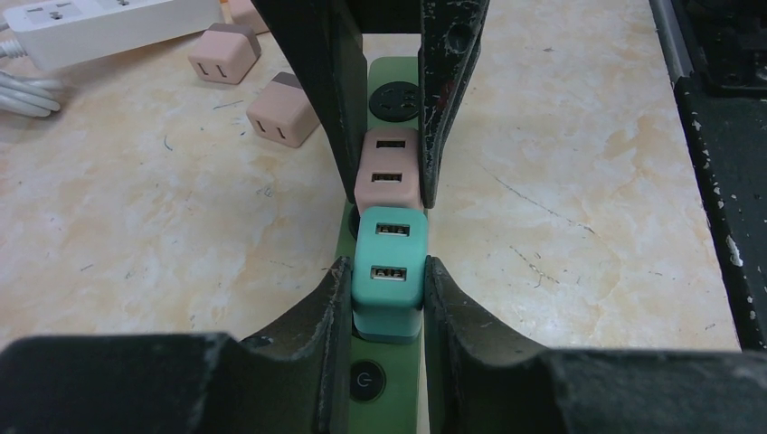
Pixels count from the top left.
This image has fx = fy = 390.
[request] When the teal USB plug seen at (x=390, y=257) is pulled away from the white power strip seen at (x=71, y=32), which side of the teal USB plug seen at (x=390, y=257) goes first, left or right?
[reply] right
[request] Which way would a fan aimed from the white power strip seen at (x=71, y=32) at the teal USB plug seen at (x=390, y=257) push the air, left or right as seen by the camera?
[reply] right
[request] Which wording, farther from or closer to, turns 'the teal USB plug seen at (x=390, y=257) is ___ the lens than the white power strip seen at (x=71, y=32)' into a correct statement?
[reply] closer to
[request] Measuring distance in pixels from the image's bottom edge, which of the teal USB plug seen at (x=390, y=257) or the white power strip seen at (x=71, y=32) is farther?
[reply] the white power strip
